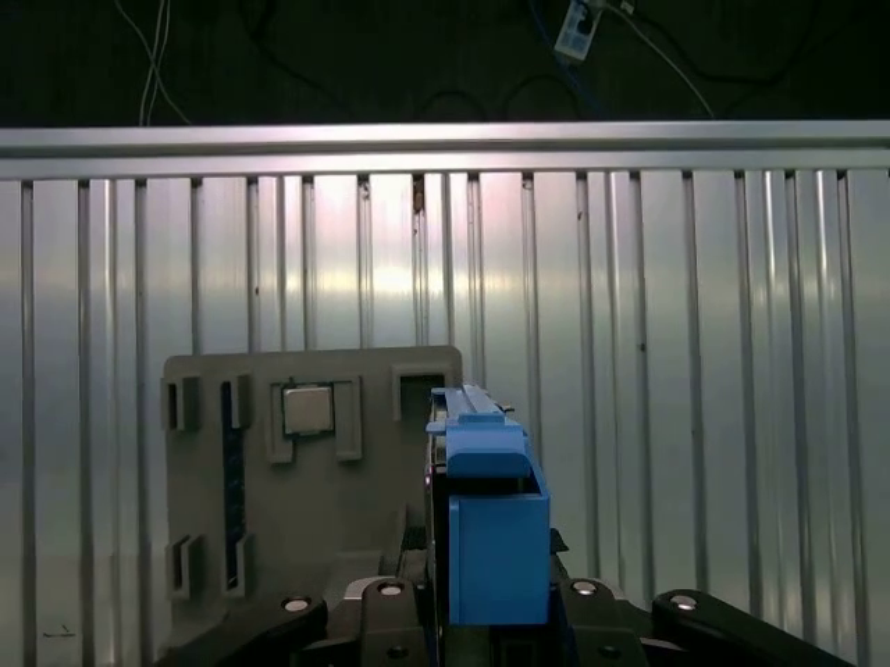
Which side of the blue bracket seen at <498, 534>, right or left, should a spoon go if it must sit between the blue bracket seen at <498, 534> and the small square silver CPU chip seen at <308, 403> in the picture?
left
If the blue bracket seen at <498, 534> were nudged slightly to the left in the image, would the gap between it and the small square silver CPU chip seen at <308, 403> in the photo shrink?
yes
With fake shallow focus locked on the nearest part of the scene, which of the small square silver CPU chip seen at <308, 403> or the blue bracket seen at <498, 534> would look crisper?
the blue bracket
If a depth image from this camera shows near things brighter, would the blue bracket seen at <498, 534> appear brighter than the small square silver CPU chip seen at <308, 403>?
yes
